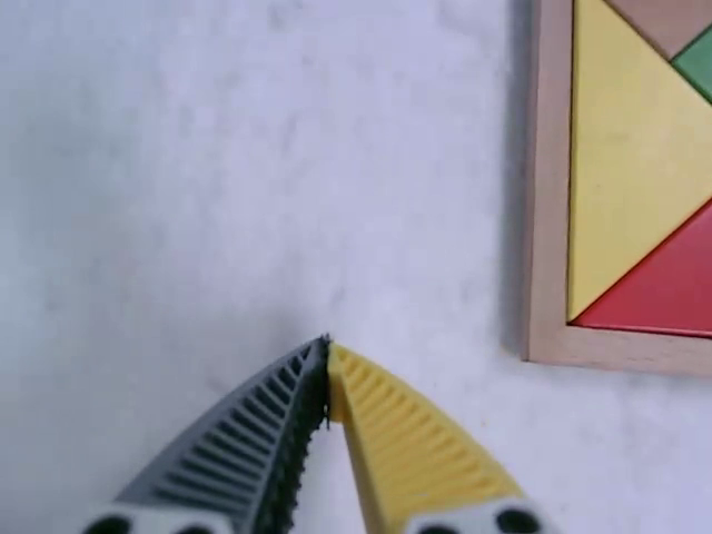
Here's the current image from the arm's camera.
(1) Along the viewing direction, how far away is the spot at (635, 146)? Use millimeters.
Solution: I'd estimate 123 mm.
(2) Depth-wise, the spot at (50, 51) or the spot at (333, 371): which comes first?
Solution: The spot at (333, 371) is closest.
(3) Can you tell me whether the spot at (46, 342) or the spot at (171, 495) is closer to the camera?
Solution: It looks like the spot at (171, 495) is nearer.
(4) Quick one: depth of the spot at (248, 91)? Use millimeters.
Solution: It's roughly 138 mm from the lens.
